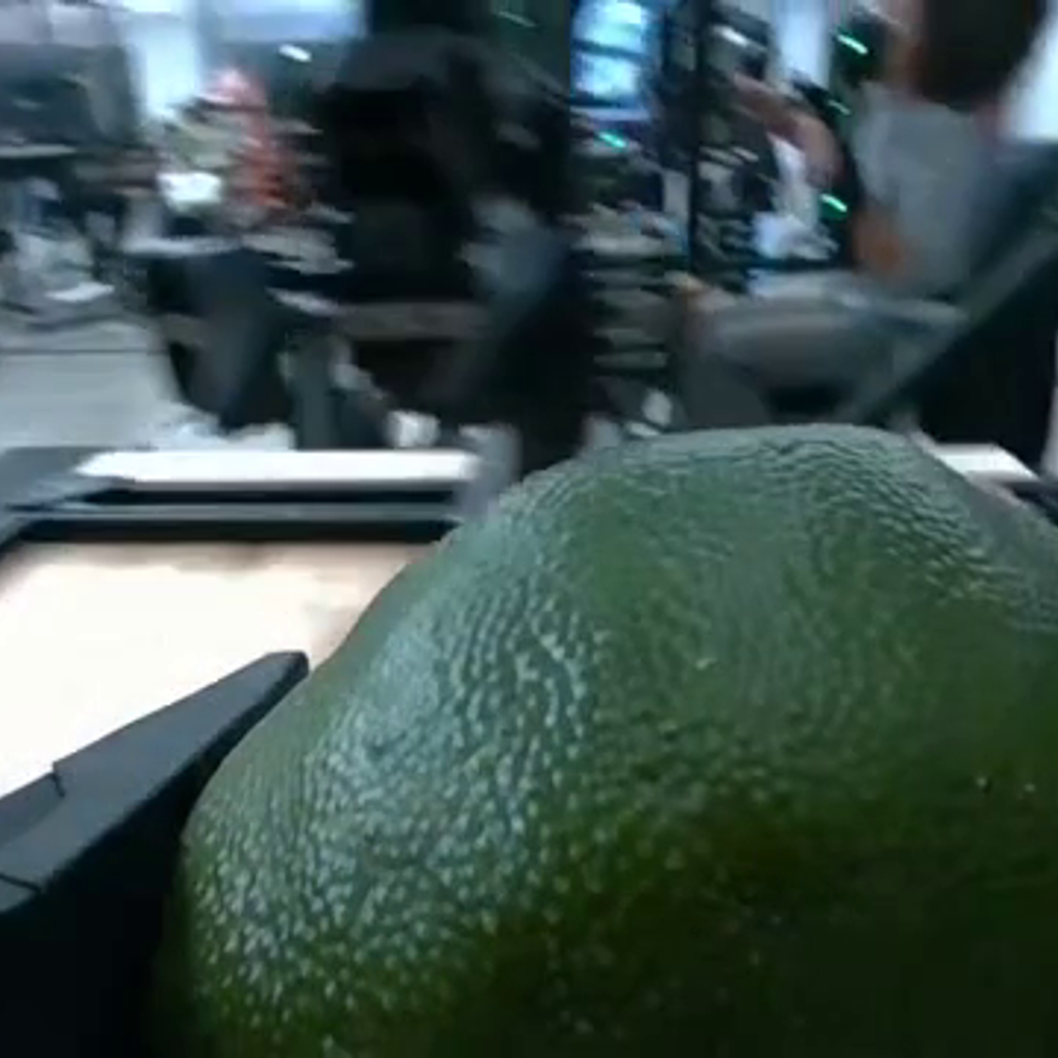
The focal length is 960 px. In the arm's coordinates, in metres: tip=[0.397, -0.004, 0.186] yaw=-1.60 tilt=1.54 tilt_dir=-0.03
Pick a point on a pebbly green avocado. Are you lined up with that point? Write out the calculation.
Pebbly green avocado: pixel (680, 747)
Going straight down, the gripper lands: below the image
Gap right in the image ≈ -0.001 m
Gap up in the image ≈ -0.046 m (as if seen from straight overhead; perspective puts the point's pixel above the landing spot)
Image right, in the arm's axes = (cos(yaw), sin(yaw)) = (cos(-1.60), sin(-1.60)) = (-0.029, -1.000)
Image up, in the arm's axes = (-sin(yaw), cos(yaw)) = (1.000, -0.029)
Move = gap right × image right + gap up × image up = -0.001 × (-0.029, -1.000) + (-0.046) × (1.000, -0.029) = (-0.046, 0.002) m
New position = tip + move = (0.397, -0.004) + (-0.046, 0.002) = (0.351, -0.002) m
Distance to move = √((-0.046)² + 0.002²) = 0.046 m
Lined up (within 0.02 m)? 0.046 ≥ 0.02, so no
